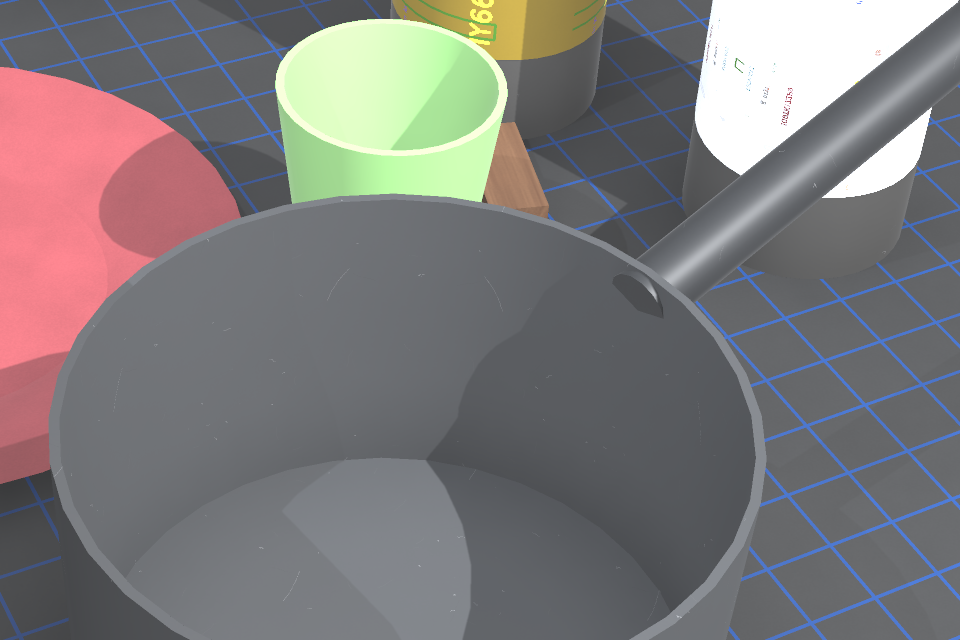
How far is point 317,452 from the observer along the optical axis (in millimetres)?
771

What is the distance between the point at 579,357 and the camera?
728 mm

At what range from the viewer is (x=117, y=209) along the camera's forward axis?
863 mm

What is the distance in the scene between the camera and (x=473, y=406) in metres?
0.760

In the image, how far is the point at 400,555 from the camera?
2.448 ft

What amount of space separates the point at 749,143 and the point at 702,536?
196 mm

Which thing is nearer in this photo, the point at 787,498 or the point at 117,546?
the point at 117,546

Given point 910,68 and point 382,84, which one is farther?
point 382,84

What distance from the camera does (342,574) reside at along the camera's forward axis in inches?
29.07

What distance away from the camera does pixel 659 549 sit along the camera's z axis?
2.410 feet

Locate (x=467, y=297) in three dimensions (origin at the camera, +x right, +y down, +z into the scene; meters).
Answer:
(-0.004, -0.007, 0.731)

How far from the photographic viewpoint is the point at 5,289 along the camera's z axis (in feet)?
2.725

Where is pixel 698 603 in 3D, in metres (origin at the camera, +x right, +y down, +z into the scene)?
(0.057, 0.074, 0.592)

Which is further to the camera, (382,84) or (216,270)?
(382,84)

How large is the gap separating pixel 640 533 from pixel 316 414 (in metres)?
0.115

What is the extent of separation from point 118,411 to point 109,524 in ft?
0.132

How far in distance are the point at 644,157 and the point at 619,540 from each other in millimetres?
219

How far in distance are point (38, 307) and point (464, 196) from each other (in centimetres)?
16.5

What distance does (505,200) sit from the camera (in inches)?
34.48

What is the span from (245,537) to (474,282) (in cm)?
11.4

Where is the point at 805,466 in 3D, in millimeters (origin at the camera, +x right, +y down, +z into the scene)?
(114, 51, 796)
